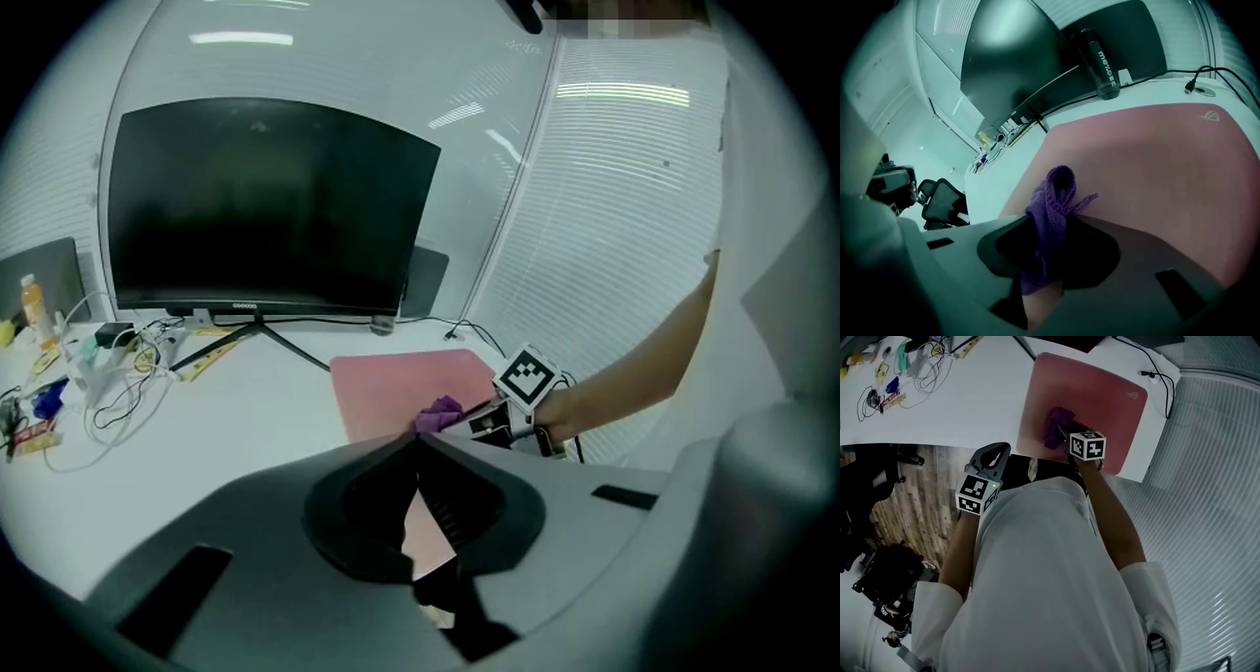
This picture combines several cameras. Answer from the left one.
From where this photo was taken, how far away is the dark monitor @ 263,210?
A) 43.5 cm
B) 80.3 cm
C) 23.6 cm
C
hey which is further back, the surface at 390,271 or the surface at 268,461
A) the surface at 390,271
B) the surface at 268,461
A
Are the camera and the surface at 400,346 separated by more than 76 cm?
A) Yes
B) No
B
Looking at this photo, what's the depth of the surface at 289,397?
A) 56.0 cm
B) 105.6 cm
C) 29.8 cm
C
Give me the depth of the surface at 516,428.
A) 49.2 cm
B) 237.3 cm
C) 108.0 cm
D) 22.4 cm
D
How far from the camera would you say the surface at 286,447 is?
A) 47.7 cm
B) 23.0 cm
B
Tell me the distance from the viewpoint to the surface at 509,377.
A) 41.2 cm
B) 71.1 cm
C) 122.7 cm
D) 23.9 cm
D
